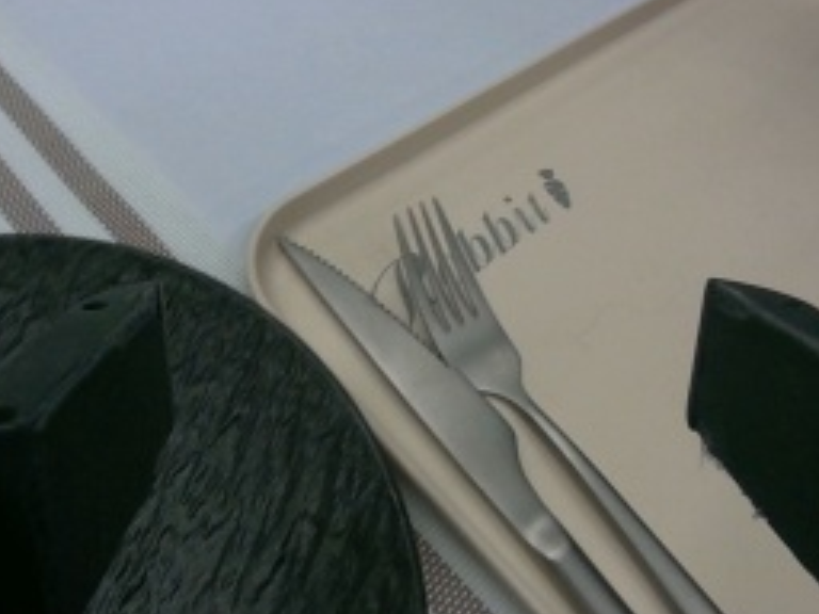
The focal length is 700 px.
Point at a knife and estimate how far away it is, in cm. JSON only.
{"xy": [455, 410], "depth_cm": 20.6}
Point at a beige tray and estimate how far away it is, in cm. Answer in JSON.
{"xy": [788, 142], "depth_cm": 30.6}
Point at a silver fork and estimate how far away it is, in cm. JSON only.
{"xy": [436, 273], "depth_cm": 23.7}
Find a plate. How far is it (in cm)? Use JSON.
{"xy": [267, 564], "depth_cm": 16.4}
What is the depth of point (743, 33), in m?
0.353
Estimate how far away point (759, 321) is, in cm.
8.5
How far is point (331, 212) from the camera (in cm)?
24.6
